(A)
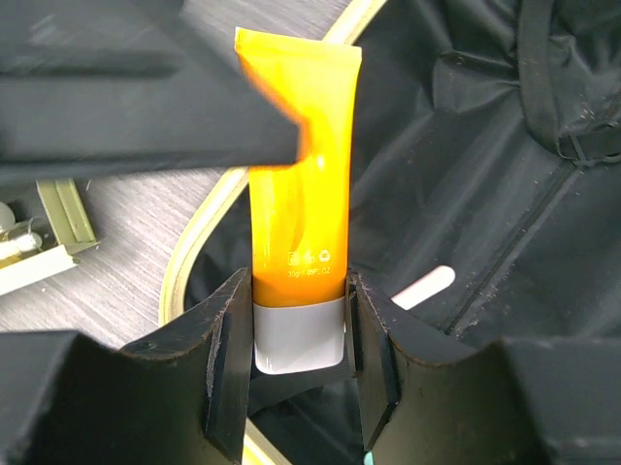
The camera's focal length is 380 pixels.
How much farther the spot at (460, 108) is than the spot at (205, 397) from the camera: 11 inches.
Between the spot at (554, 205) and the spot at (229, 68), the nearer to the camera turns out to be the spot at (229, 68).
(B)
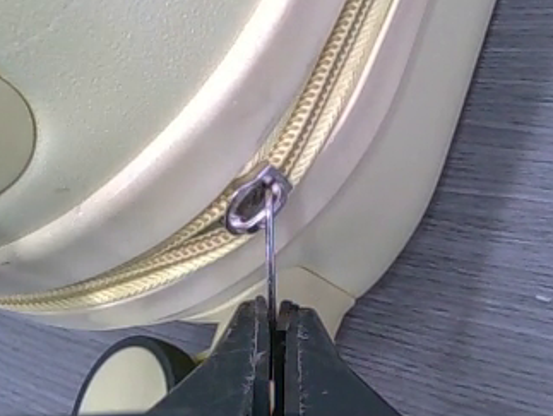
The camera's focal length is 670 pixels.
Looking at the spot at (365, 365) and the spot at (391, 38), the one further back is the spot at (365, 365).
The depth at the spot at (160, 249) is 6 inches.
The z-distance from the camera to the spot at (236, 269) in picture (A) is 13 inches.
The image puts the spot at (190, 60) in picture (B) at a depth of 5 inches.
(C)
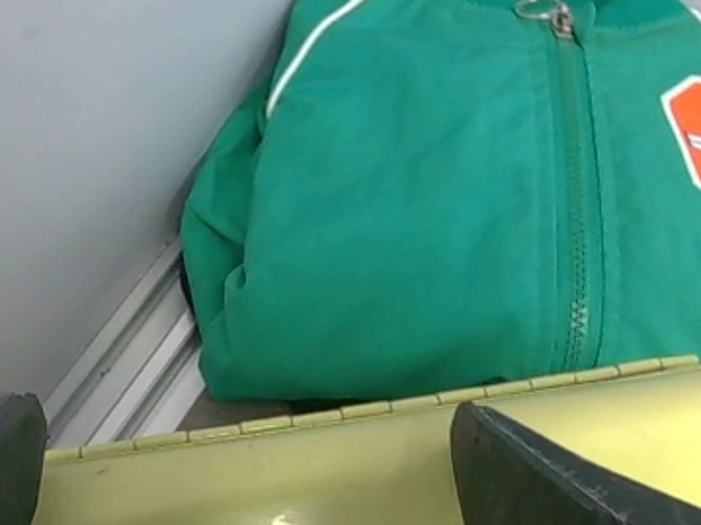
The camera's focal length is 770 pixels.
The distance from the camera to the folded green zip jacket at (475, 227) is 12 inches.
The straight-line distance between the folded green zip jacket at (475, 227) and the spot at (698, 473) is 7 inches.
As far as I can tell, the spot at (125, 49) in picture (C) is 11 inches from the camera.
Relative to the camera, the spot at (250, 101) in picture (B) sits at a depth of 5 inches.
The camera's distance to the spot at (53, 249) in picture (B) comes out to 5 inches.
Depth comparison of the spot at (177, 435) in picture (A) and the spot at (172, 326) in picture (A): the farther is the spot at (172, 326) in picture (A).
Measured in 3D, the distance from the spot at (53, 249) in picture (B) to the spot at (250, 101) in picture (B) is 2 inches.
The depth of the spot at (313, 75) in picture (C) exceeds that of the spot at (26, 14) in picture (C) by 6 inches.
